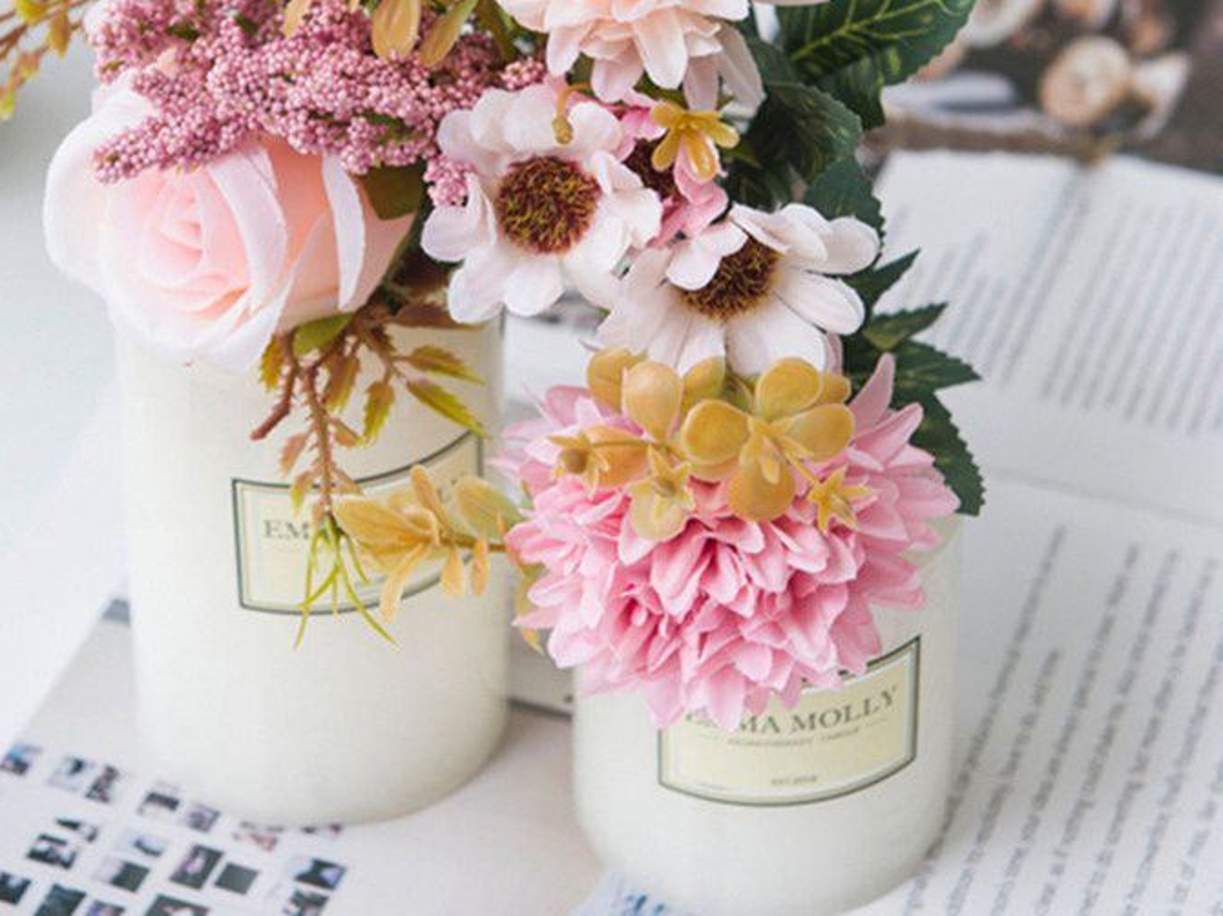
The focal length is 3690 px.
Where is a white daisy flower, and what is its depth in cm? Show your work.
Position in the image: (745, 289)
Edges: (603, 325), (877, 252)
Span in the image = √((877 − 603)² + (325 − 252)²) = 284 px
True span ≈ 5.4 cm
Distance from the camera = focal length × true span / span in the image = 3690 × 5.4 / 284 = 70.2 cm
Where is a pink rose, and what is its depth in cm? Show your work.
Position in the image: (216, 239)
Edges: (44, 214), (384, 269)
Span in the image = √((384 − 44)² + (269 − 214)²) = 344 px
True span ≈ 6.6 cm
Distance from the camera = focal length × true span / span in the image = 3690 × 6.6 / 344 = 70.8 cm
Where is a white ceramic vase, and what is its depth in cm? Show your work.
Position in the image: (250, 610)
Edges: (119, 333), (386, 818)
Span in the image = √((386 − 119)² + (818 − 333)²) = 554 px
True span ≈ 12.2 cm
Distance from the camera = focal length × true span / span in the image = 3690 × 12.2 / 554 = 81.3 cm
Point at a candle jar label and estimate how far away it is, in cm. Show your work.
Position in the image: (804, 741)
Edges: (661, 783), (917, 707)
Span in the image = √((917 − 661)² + (783 − 707)²) = 267 px
True span ≈ 5.7 cm
Distance from the camera = focal length × true span / span in the image = 3690 × 5.7 / 267 = 78.8 cm
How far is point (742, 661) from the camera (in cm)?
71.5
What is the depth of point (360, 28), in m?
0.700
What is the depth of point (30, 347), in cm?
99.6
